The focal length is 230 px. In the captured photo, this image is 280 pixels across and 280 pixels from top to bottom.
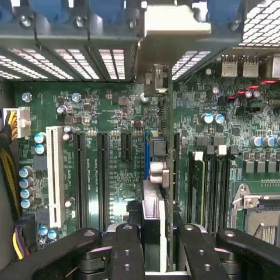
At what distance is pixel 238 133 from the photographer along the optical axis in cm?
20.6

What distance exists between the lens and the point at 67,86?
0.196 metres

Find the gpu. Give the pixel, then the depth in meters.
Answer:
[169, 146], 0.120 meters

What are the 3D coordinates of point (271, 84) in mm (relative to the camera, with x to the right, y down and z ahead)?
(115, -49, 199)

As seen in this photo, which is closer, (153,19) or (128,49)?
(153,19)

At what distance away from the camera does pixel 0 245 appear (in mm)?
182

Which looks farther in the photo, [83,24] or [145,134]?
[145,134]

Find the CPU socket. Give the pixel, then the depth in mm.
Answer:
[271, 216], 213 mm

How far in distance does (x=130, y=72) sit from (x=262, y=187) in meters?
0.161

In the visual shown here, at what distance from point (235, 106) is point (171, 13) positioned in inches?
5.56

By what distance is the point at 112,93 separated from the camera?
0.198 meters

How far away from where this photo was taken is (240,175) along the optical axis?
0.211m

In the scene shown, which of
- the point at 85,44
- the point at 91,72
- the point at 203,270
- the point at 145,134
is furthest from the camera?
the point at 145,134

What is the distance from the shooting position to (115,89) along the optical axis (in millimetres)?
198

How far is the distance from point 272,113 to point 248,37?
8.8 cm

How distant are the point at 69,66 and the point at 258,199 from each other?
19.7cm

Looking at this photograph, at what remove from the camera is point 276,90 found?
20.5 centimetres

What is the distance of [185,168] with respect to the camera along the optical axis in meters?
0.206

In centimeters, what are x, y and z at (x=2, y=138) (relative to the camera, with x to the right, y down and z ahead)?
(-8.7, -0.1, 14.4)
